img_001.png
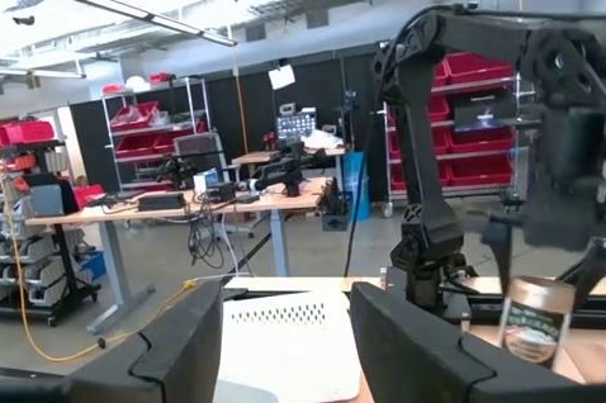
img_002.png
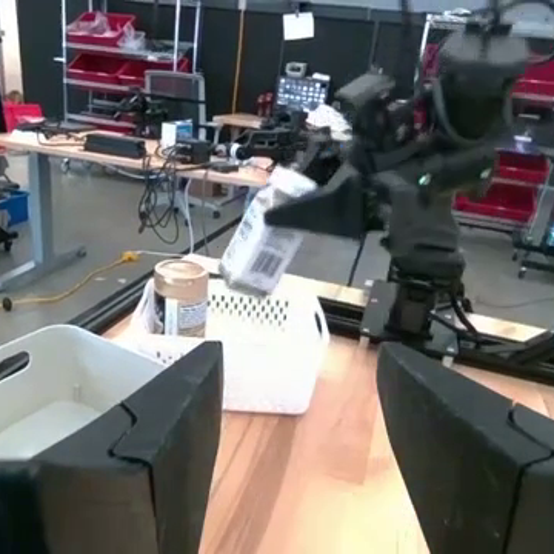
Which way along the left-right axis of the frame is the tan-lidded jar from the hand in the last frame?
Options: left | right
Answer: left
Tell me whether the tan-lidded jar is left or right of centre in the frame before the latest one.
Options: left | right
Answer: right
